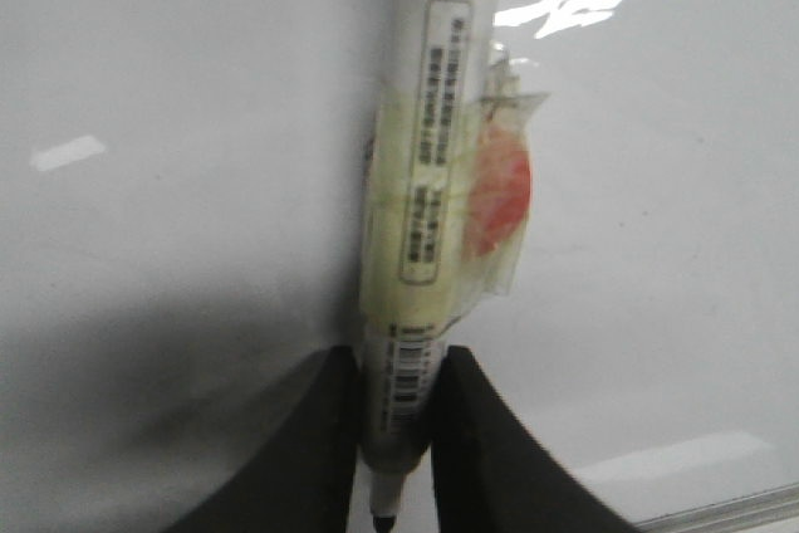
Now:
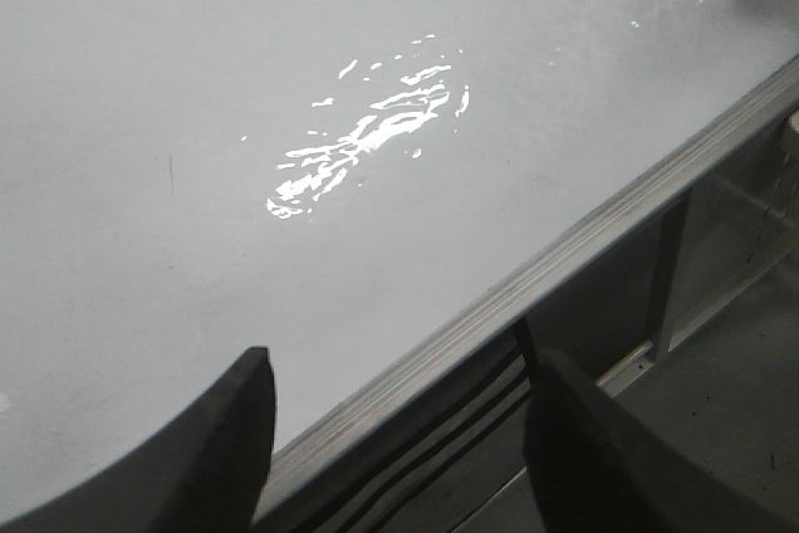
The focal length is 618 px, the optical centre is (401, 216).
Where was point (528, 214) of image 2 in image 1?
out of view
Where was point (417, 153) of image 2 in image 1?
out of view
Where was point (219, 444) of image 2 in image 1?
on the gripper
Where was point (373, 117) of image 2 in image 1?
out of view
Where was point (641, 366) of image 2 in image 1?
out of view
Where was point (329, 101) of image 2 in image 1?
out of view
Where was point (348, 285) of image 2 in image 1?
[750, 343]
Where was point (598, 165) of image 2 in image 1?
out of view
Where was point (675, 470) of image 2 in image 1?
on the gripper
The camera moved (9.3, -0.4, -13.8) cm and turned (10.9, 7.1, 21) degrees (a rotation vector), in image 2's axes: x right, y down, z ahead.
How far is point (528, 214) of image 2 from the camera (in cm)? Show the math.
In image 1: out of view, so can't triangulate
Depth by eye: about 30.0 cm
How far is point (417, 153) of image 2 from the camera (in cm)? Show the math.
In image 1: out of view, so can't triangulate
Depth by eye: about 28.2 cm
